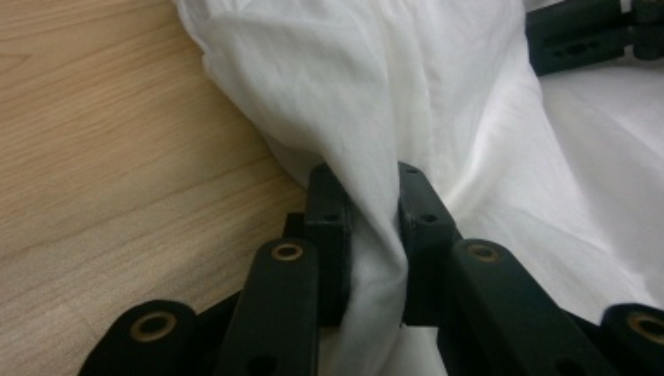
Is the spot at pixel 585,189 more in the foreground than the spot at pixel 40,352? Write 1 for yes and 0 for no.
0

Compute the norm of the vector from the spot at pixel 438,257 to the spot at pixel 585,189.
3.7 inches

Out of the spot at pixel 227,236 and the spot at pixel 557,144, which is closer in?
the spot at pixel 227,236

Depth of the spot at pixel 417,217 from the viewer?
3.0 inches

Taking depth into account, what's the distance between the spot at pixel 227,236 and the spot at pixel 40,352?
1.9 inches

The spot at pixel 438,257 — depth?
3.0 inches

Is distance camera to the spot at pixel 85,319 smaller than 2.1 inches? Write 1 for yes and 0 for no.
0

Quick check: how far is the spot at pixel 417,217 from the spot at pixel 85,319?
3.2 inches

